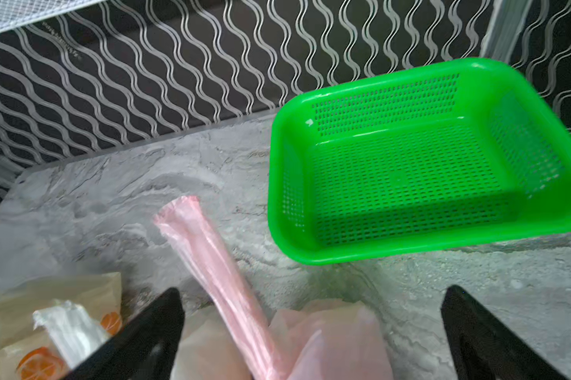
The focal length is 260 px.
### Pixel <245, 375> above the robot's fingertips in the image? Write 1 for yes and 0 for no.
0

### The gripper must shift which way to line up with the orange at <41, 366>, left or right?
left

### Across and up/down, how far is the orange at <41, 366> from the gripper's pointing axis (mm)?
left: 276 mm / down: 208 mm

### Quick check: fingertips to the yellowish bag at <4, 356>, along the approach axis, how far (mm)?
roughly 81 mm

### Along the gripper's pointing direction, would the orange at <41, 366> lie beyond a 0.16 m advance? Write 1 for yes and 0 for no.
0

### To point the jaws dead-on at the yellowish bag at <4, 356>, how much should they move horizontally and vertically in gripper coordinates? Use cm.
left: 30.4 cm / down: 19.2 cm

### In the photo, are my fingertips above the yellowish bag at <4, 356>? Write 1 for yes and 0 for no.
1

